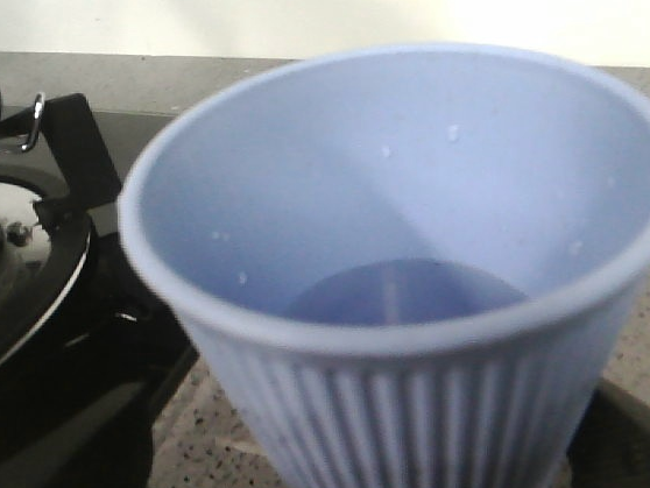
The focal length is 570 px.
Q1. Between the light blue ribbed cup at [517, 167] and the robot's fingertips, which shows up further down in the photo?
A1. The robot's fingertips

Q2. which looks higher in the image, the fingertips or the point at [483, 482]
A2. The fingertips

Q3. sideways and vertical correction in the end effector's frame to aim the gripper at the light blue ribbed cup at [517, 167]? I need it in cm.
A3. 3.0 centimetres right, 4.9 centimetres up

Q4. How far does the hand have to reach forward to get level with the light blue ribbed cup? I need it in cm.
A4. Approximately 1.6 centimetres

